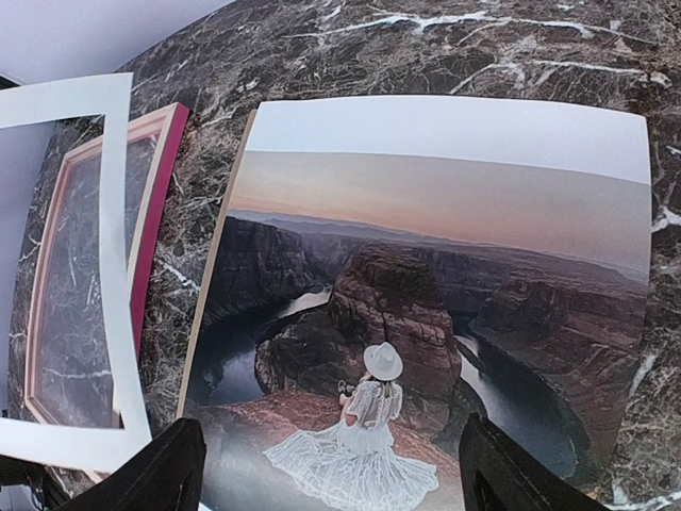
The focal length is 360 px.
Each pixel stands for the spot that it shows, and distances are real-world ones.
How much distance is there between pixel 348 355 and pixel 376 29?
0.860 feet

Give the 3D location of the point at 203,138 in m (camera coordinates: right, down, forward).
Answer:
(-0.127, -0.117, 0.337)

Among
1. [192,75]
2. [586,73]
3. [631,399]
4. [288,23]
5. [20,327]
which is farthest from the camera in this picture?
[20,327]

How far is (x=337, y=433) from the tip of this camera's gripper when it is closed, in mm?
131

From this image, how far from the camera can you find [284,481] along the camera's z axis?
218 millimetres

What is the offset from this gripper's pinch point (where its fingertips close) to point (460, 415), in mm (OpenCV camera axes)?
(72, 37, 88)

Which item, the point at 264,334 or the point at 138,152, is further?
the point at 138,152

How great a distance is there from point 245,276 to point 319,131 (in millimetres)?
122

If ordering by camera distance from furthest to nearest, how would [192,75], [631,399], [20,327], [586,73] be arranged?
[20,327] → [192,75] → [586,73] → [631,399]

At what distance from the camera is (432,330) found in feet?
0.656

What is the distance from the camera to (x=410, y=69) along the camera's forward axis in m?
0.247

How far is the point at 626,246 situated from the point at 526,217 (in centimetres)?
6.3

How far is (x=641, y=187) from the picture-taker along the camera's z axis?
0.516 feet

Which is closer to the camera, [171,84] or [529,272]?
[529,272]

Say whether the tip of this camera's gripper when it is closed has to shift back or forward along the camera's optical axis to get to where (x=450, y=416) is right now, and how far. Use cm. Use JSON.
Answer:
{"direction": "forward", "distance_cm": 9.0}

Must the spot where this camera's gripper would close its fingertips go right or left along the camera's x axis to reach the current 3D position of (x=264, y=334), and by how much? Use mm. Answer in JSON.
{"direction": "left", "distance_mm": 47}

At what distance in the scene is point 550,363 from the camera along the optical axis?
16.6 centimetres

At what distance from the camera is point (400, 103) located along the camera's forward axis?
0.240 metres

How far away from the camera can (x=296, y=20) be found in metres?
0.320

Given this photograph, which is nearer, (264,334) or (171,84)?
(264,334)

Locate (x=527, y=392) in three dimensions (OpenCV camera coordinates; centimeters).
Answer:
(10.6, 7.3, 16.8)

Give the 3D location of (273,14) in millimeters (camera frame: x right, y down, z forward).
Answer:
(-63, -267, 339)

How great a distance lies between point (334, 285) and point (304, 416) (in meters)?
0.089

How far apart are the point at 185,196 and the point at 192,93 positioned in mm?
137

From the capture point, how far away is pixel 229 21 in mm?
378

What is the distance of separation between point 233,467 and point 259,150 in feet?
0.823

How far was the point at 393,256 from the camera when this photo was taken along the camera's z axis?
0.220 m
